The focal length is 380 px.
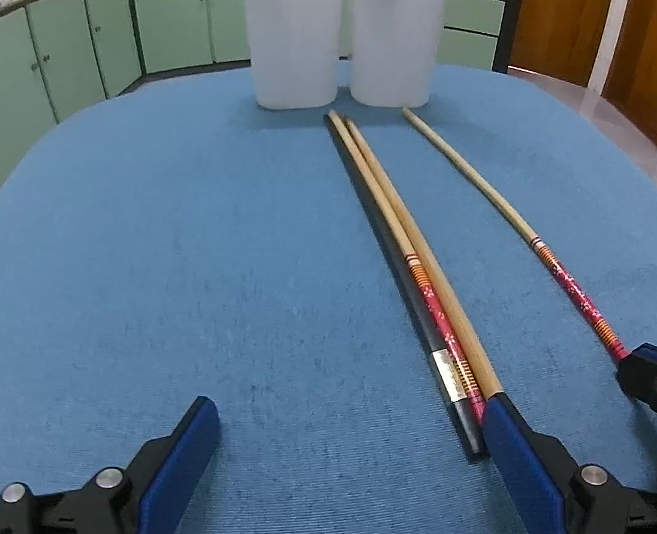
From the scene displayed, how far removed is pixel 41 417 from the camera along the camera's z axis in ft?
0.357

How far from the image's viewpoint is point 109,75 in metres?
1.566

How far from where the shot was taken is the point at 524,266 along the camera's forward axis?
6.38 inches

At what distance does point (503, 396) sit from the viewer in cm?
10.0

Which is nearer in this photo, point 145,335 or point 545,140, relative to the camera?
point 145,335

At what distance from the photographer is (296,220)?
0.182m

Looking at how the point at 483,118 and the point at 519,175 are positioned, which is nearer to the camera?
the point at 519,175

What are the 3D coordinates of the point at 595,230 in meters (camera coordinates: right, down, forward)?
(0.158, -0.025, 0.184)

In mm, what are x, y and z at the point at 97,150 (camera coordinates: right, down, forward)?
(-184, -95, 250)

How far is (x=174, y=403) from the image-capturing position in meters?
0.118

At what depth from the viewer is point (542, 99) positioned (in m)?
0.339

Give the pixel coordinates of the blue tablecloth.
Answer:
(164, 245)

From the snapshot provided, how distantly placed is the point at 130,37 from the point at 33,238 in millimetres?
2217

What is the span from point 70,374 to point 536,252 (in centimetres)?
21.9

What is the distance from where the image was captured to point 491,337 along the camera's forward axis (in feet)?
0.444

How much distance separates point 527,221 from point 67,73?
1844mm

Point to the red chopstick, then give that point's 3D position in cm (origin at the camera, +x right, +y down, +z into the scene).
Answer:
(528, 237), at (10.0, -1.6, 17.2)

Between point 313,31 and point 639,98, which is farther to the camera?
point 639,98

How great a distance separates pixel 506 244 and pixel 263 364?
12.7cm
